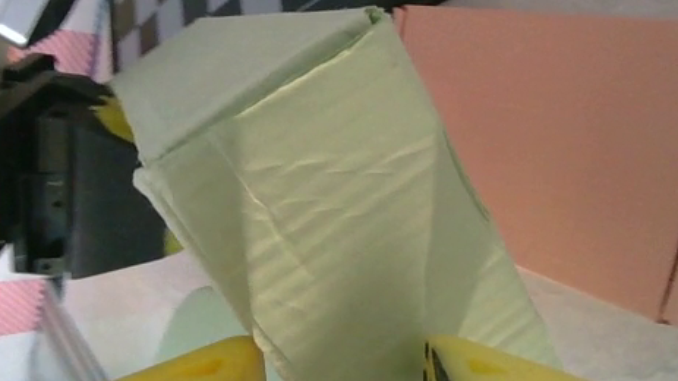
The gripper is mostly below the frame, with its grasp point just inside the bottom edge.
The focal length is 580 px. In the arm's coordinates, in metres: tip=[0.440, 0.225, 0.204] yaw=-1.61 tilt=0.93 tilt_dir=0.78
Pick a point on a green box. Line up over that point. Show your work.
Green box: pixel (327, 191)
Where the gripper would land: (343, 365)
Offset right in the image ≈ 0.005 m (measured in the arm's xy plane; from this camera angle, the point appears left of the landing spot)
Offset up in the image ≈ 0.028 m
Image right, in the arm's axes = (cos(yaw), sin(yaw)) = (cos(-1.61), sin(-1.61)) = (-0.039, -0.999)
Image up, in the arm's axes = (-sin(yaw), cos(yaw)) = (0.999, -0.039)
Move = offset right × image right + offset up × image up = 0.005 × (-0.039, -0.999) + 0.028 × (0.999, -0.039) = (0.028, -0.006) m
Target = tip + move = (0.440, 0.225) + (0.028, -0.006) = (0.468, 0.219) m
Length of the move = √(0.028² + (-0.006)²) = 0.029 m
Lined up already (within 0.02 m)? 0.029 ≥ 0.02, so no
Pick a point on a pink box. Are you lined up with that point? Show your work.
Pink box: pixel (561, 148)
Where the gripper would land: (343, 365)
Offset right in the image ≈ -0.026 m (measured in the arm's xy plane; from this camera angle, the point appears right of the landing spot)
Offset up in the image ≈ 0.050 m
Image right, in the arm's axes = (cos(yaw), sin(yaw)) = (cos(-1.61), sin(-1.61)) = (-0.039, -0.999)
Image up, in the arm's axes = (-sin(yaw), cos(yaw)) = (0.999, -0.039)
Move = offset right × image right + offset up × image up = -0.026 × (-0.039, -0.999) + 0.050 × (0.999, -0.039) = (0.051, 0.024) m
Target = tip + move = (0.440, 0.225) + (0.051, 0.024) = (0.491, 0.249) m
Length of the move = √(0.051² + 0.024²) = 0.056 m
Lined up (within 0.02 m)? 0.056 ≥ 0.02, so no
